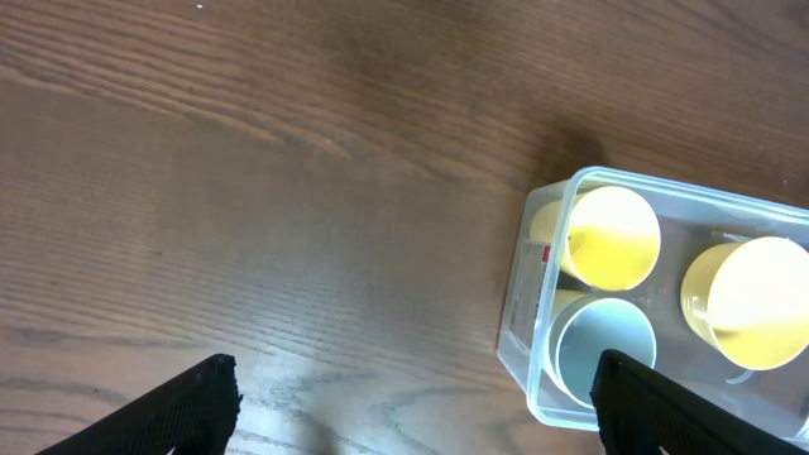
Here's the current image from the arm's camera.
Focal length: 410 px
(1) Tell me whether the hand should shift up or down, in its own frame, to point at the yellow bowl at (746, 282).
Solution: down
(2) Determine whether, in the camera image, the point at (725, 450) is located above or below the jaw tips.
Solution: below
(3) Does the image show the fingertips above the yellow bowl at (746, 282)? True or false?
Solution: false
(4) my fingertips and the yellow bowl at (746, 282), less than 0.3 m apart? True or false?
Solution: false
